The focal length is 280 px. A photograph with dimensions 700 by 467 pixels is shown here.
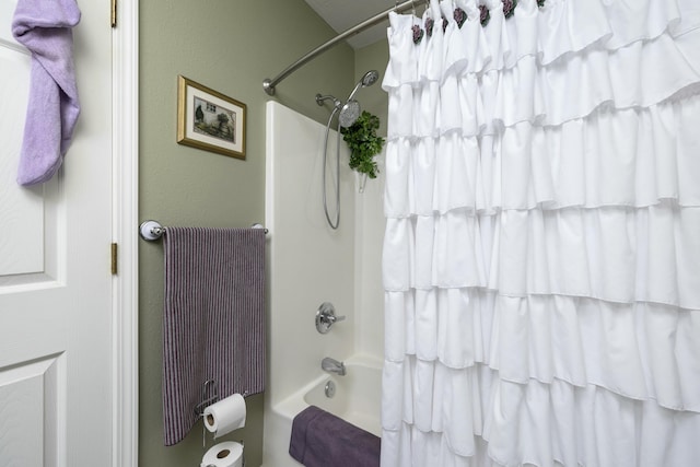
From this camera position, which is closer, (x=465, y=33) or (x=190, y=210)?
(x=465, y=33)

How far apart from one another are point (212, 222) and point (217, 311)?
0.33m

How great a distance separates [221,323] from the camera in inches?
38.1

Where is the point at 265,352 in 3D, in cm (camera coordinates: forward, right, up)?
(115, -35, -50)

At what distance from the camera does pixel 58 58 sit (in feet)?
2.12

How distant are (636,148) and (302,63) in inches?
44.4

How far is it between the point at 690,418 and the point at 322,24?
6.79 ft

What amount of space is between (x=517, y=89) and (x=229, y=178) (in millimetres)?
1012

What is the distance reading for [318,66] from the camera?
155 centimetres

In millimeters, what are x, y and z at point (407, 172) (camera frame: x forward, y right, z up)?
(898, 187, 200)

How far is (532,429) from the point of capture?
2.39 feet

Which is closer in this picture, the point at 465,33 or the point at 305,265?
the point at 465,33

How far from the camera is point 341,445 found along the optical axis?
100 cm

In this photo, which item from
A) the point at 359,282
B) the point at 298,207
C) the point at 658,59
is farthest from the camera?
the point at 359,282

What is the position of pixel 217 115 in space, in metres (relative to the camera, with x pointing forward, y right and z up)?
(1.03, -0.50, 0.44)

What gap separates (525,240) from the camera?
74 centimetres

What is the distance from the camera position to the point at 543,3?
746 millimetres

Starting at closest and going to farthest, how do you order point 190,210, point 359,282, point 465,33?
1. point 465,33
2. point 190,210
3. point 359,282

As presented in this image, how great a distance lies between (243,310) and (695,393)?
122 cm

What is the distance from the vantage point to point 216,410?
869 mm

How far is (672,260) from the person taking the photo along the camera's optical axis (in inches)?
23.8

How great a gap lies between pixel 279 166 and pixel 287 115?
0.83ft
